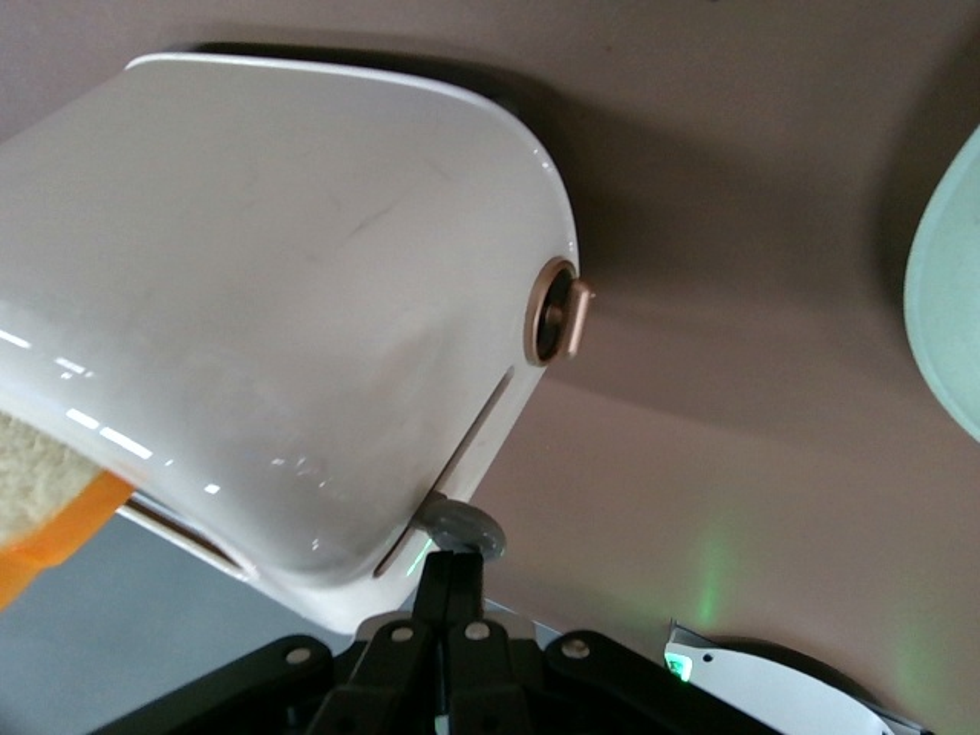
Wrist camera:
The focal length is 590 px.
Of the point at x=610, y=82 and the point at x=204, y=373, the point at x=204, y=373 is higher.
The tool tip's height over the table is 14.0 centimetres.
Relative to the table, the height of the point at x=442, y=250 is 7.6 centimetres.
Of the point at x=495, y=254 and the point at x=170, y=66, the point at x=495, y=254 is higher.
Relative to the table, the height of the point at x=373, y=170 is 6.4 centimetres.
